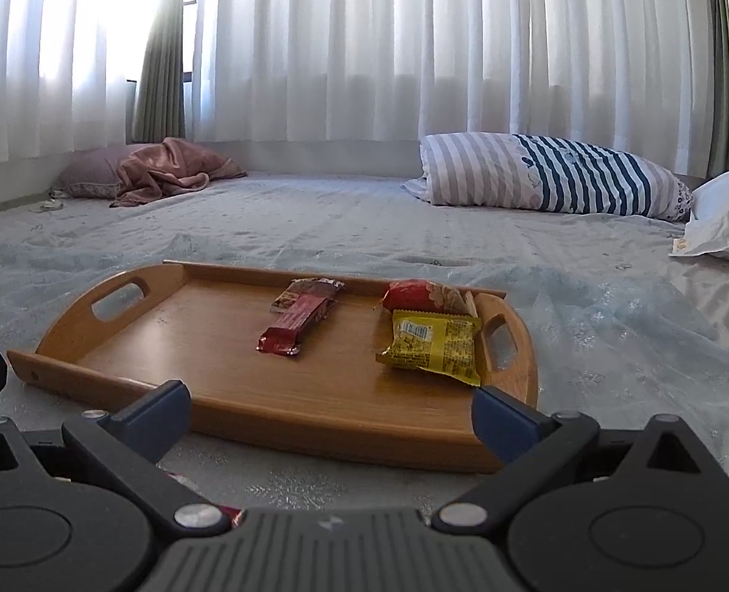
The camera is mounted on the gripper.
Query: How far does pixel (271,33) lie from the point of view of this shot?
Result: Estimated at 1560 millimetres.
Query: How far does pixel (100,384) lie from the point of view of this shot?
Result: Estimated at 248 millimetres.
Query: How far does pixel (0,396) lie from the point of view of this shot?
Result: Estimated at 245 millimetres.
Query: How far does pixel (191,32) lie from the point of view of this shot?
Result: Estimated at 1561 millimetres.
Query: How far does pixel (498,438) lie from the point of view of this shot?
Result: Estimated at 112 millimetres.
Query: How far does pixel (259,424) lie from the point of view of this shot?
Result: Estimated at 237 millimetres.
